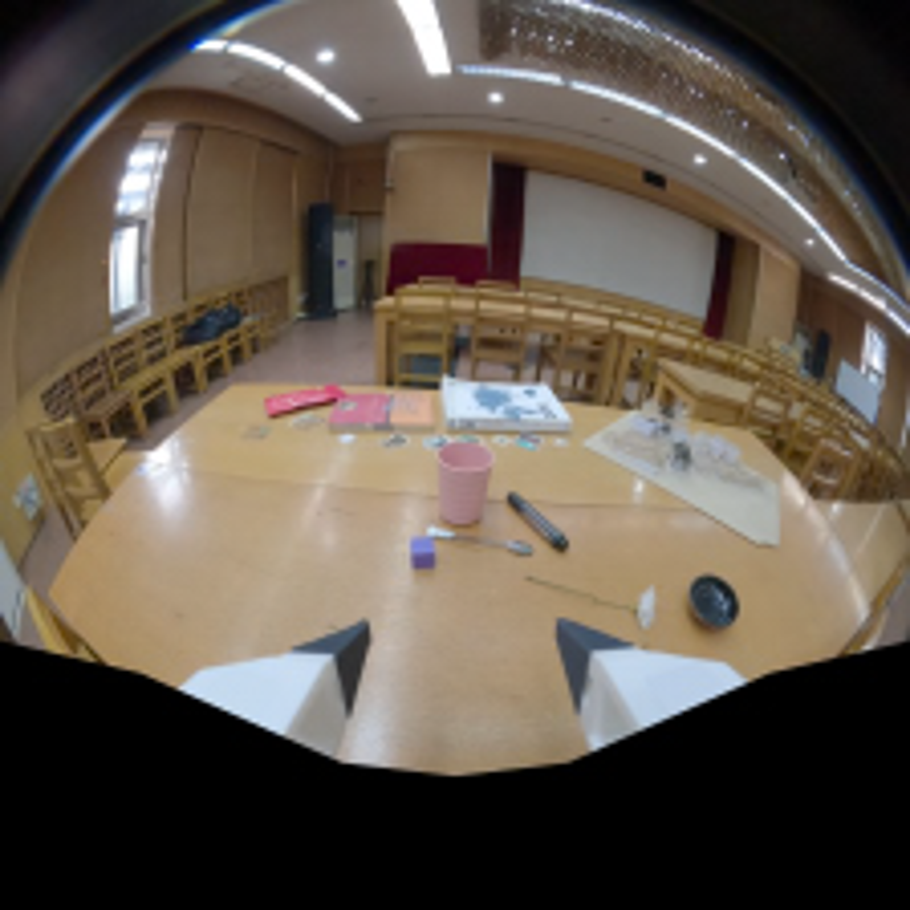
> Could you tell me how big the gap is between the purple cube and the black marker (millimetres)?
152 mm
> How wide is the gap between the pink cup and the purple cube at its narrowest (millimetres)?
65 mm
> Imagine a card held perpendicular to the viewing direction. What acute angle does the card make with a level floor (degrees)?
58°
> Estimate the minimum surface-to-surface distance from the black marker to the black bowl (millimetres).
195 mm
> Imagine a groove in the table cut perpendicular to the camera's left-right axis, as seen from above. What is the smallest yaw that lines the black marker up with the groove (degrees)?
34°
